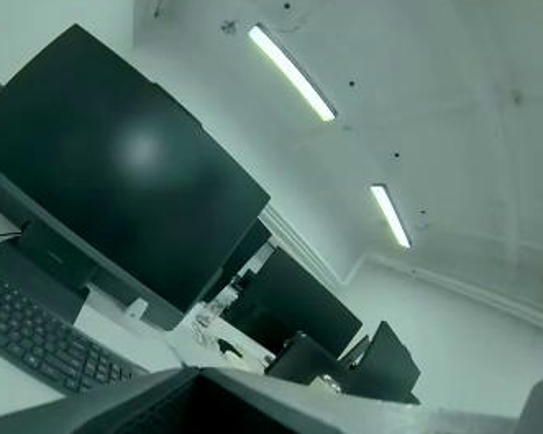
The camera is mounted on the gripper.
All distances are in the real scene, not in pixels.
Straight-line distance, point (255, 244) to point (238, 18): 2854 millimeters.
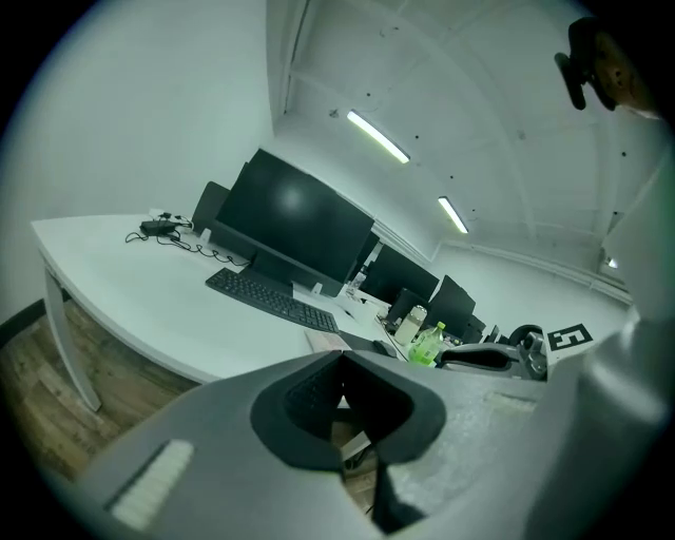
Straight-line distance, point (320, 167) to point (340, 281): 3083 millimeters.
